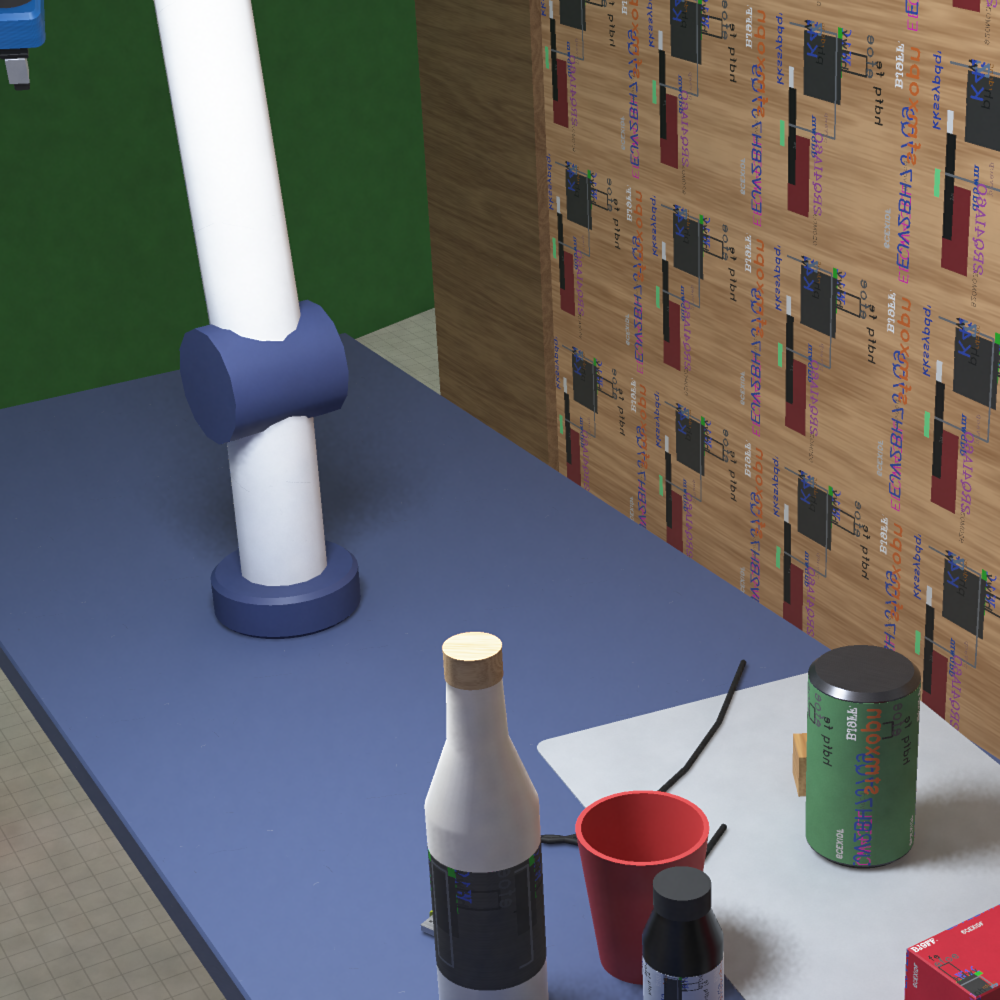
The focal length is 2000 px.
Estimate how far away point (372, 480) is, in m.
1.785
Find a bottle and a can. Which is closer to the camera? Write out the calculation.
Bottle: pixel (484, 840), depth ≈ 102.0 cm
Can: pixel (862, 755), depth ≈ 117.2 cm
Depths: 102.0 < 117.2
Closer: bottle
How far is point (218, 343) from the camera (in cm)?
143.3
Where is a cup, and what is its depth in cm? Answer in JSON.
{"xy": [629, 883], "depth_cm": 108.3}
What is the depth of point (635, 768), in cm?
132.4
